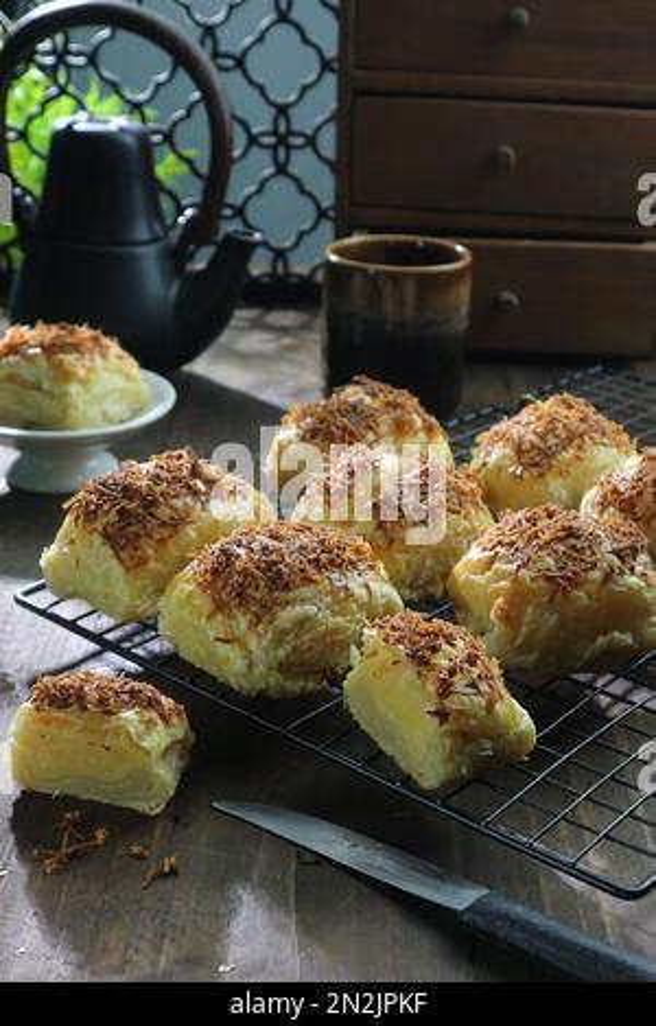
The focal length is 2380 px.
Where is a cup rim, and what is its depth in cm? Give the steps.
Position in the image: (399, 267)
Endpoints: (324, 250), (471, 257)
Apparent size = √((471 − 324)² + (257 − 250)²) = 147 px
Real size ≈ 7.2 cm
Depth = focal length × real size ÷ apparent size = 2380 × 7.2 ÷ 147 = 116.6 cm
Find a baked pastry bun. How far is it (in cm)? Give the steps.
Position in the image: (276, 607)
Endpoints: (160, 631), (390, 585)
Apparent size = √((390 − 160)² + (631 − 585)²) = 235 px
Real size ≈ 8.7 cm
Depth = focal length × real size ÷ apparent size = 2380 × 8.7 ÷ 235 = 88.1 cm
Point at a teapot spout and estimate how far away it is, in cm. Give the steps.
Position in the image: (211, 294)
Endpoints: (178, 362), (246, 232)
Apparent size = √((246 − 178)² + (362 − 232)²) = 147 px
Real size ≈ 7.3 cm
Depth = focal length × real size ÷ apparent size = 2380 × 7.3 ÷ 147 = 118.2 cm
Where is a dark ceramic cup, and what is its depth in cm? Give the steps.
Position in the image: (399, 313)
Endpoints: (364, 235), (442, 416)
Apparent size = √((442 − 364)² + (416 − 235)²) = 197 px
Real size ≈ 9.6 cm
Depth = focal length × real size ÷ apparent size = 2380 × 9.6 ÷ 197 = 116.0 cm
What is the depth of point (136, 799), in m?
0.854
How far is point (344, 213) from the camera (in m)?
1.239
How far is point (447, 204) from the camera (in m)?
1.239
